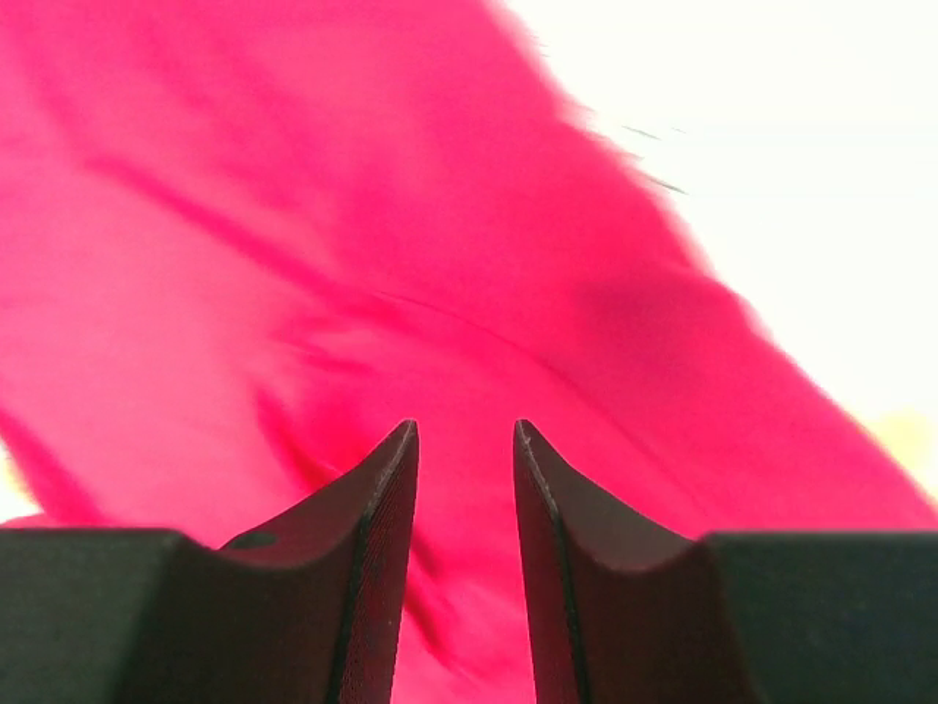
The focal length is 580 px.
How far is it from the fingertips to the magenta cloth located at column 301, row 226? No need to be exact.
13 cm
